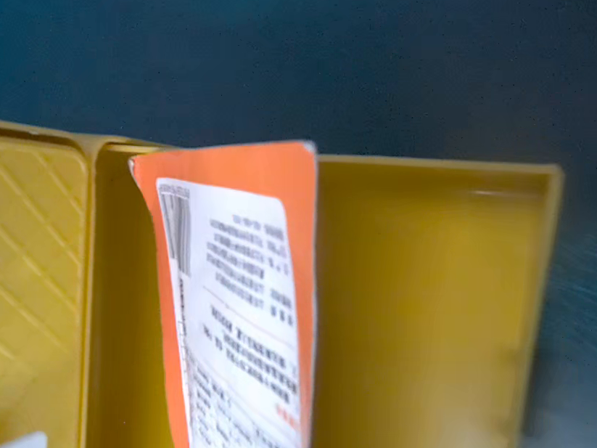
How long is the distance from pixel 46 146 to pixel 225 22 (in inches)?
4.50

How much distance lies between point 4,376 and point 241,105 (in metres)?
0.14

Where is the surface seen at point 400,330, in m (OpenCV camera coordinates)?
(0.038, 0.037, 0.181)

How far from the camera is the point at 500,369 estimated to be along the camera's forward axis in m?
0.17

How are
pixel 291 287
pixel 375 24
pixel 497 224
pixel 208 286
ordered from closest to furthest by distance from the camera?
pixel 291 287 → pixel 208 286 → pixel 497 224 → pixel 375 24

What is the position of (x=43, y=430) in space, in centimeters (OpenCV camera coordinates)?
(-7.4, 5.6, 13.5)

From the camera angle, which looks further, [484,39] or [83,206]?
[484,39]

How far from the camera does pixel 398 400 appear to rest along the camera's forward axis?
0.596 feet

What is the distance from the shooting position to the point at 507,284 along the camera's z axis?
0.544 feet

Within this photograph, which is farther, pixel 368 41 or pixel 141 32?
pixel 141 32

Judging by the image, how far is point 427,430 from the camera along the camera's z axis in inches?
6.97

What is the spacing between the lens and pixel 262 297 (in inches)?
3.53

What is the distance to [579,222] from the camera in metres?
0.16

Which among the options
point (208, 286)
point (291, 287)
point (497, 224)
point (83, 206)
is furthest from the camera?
point (497, 224)

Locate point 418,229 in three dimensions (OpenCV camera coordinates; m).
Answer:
(0.043, 0.002, 0.178)

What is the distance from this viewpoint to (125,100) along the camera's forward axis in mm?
244

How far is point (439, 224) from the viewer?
0.17m

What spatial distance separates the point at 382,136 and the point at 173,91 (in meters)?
0.10

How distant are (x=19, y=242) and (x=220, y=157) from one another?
0.06 m

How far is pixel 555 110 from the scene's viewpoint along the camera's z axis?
16.3 cm

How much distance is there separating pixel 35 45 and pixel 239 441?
0.841 ft

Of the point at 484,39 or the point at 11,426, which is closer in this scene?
the point at 11,426

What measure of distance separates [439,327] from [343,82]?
0.09 meters
